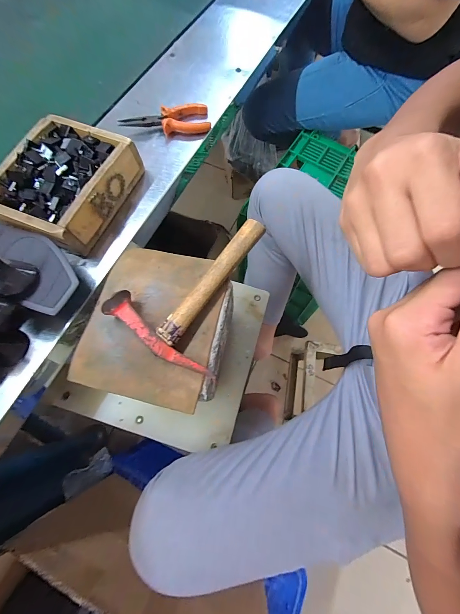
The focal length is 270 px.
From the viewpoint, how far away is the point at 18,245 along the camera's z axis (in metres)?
0.346

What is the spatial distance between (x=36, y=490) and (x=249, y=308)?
0.689m

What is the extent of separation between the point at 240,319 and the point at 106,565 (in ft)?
1.419

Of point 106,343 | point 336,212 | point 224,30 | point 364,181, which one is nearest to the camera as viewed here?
point 364,181

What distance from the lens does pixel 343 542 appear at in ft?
1.103

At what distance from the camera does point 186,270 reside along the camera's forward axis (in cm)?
35.1

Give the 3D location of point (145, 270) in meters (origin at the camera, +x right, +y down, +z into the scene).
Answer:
(-0.108, -0.049, 0.350)

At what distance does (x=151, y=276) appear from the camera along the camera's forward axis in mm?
348

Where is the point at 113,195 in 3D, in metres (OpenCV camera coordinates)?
(-0.174, -0.171, 0.401)

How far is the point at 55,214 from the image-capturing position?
37.7 centimetres

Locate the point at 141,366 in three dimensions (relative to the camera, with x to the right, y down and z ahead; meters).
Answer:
(-0.099, 0.065, 0.319)

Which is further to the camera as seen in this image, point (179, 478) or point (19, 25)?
point (19, 25)

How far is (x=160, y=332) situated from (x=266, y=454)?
0.730ft

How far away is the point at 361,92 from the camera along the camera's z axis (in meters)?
0.617

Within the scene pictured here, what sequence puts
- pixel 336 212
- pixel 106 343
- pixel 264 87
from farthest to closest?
pixel 264 87, pixel 336 212, pixel 106 343

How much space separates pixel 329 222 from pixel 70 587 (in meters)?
0.649

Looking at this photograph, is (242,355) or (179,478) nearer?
(179,478)

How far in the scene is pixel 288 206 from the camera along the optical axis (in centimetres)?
45.9

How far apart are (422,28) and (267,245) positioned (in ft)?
1.680

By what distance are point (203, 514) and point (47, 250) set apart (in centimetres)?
36.1

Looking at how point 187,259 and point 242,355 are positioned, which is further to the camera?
point 242,355

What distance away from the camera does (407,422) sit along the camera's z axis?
15.3 centimetres

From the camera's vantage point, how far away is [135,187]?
437mm
